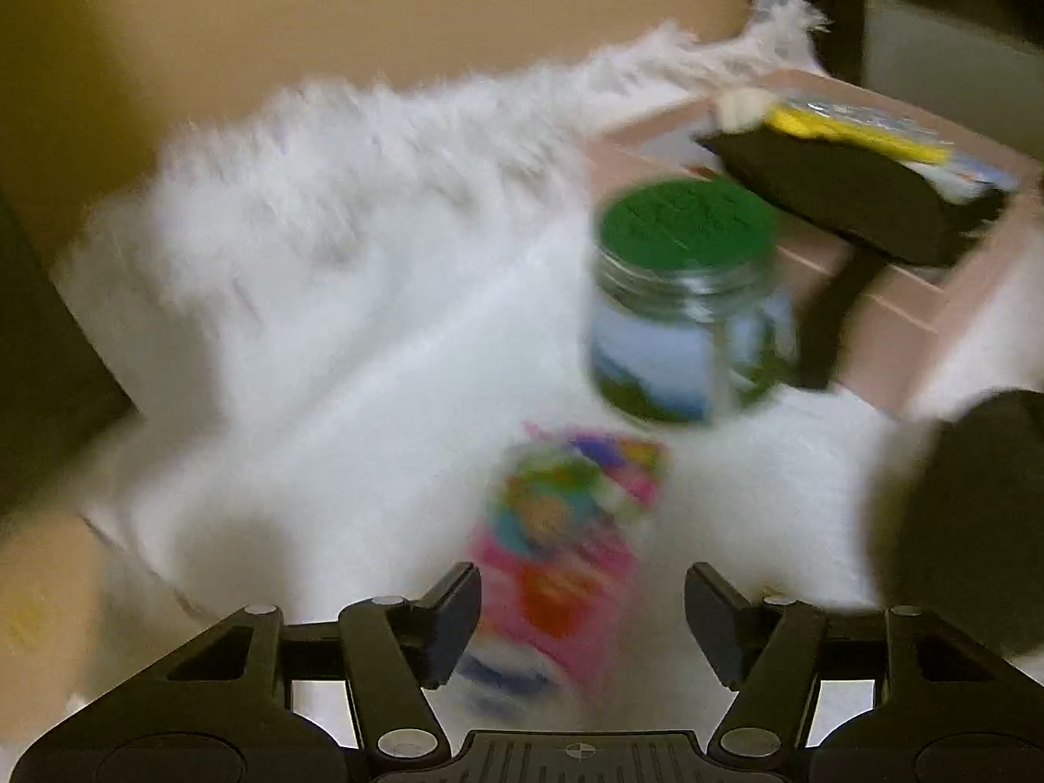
Report the depth value at the green-lidded jar.
Around 19.3cm.
Before I do anything, I need to know how wide the colourful tissue pack located at (557, 543) is.
5.7cm wide.
